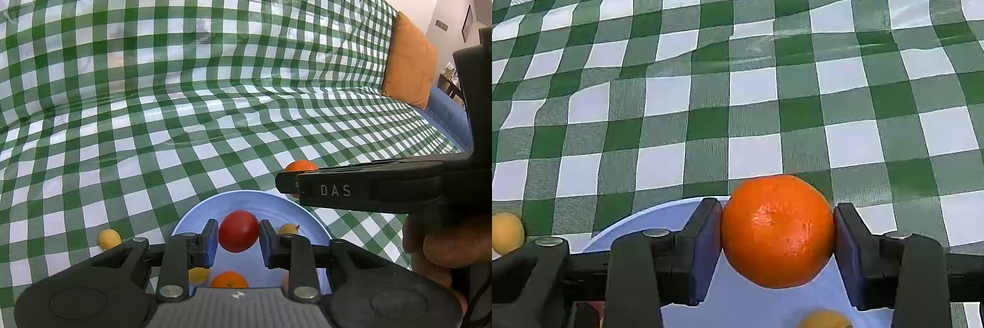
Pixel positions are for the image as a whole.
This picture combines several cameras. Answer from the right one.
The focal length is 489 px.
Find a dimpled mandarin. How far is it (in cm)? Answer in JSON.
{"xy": [778, 230], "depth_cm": 12.4}
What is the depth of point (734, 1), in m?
0.399
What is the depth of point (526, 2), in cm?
45.2
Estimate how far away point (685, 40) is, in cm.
38.2
